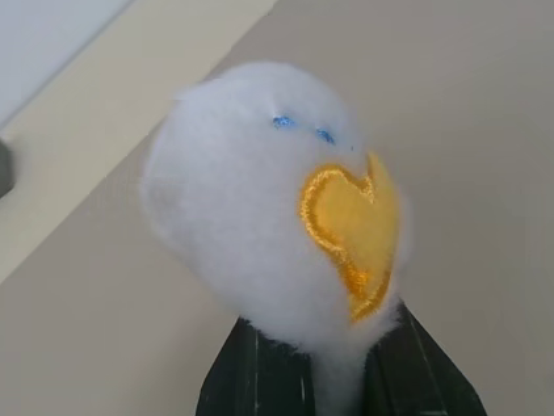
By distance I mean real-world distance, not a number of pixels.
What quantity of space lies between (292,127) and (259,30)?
34.3 cm

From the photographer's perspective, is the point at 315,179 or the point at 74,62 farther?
the point at 74,62

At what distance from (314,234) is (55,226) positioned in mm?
337

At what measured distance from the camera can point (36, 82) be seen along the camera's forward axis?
0.538m

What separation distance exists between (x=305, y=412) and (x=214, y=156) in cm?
3.6

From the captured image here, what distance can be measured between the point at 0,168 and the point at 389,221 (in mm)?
448

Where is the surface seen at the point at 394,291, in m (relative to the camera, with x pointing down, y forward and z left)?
(0.012, 0.073, -0.017)

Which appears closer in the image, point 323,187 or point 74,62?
point 323,187

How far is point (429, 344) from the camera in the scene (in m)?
0.069

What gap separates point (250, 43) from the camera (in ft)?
1.278

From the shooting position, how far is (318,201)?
0.233 feet

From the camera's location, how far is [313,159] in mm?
74

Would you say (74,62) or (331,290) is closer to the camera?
(331,290)

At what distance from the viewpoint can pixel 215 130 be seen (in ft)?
0.240

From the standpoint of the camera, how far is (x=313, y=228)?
0.069 m

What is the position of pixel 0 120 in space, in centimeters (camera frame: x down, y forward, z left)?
(-9.0, 52.7, 28.2)

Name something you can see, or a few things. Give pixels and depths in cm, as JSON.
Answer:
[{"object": "white charm", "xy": [273, 208], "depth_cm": 6.9}]

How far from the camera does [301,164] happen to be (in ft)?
0.239
